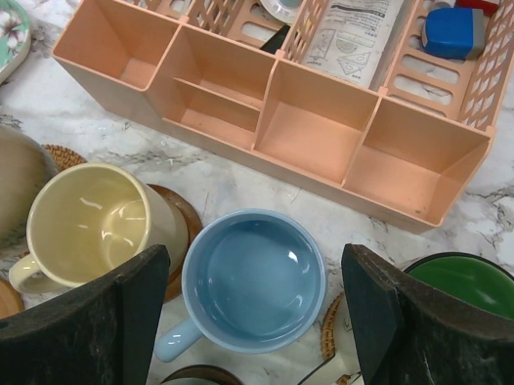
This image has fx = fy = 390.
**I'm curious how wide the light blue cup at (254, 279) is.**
around 90 millimetres

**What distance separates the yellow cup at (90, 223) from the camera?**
around 303 millimetres

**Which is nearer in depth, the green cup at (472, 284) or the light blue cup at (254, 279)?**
the green cup

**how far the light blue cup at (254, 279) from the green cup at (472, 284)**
around 160 millimetres

